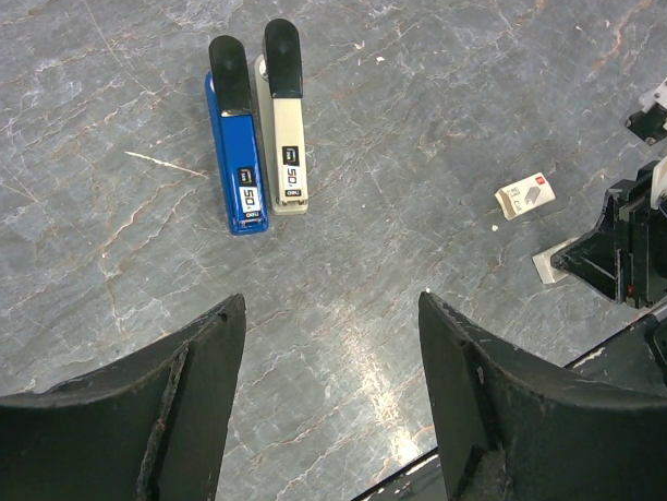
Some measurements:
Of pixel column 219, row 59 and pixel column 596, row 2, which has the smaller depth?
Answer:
pixel column 219, row 59
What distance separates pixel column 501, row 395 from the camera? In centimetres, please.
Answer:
7.7 cm
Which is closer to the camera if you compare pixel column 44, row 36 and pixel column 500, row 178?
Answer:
pixel column 44, row 36
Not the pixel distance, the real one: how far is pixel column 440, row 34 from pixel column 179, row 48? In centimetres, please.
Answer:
26.7 cm
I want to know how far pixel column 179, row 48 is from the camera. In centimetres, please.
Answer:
37.9 cm
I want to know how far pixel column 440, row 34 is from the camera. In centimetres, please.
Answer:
45.2 cm
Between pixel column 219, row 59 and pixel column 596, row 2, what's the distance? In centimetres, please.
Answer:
48.3 cm
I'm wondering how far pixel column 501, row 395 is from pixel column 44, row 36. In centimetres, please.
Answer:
43.7 cm
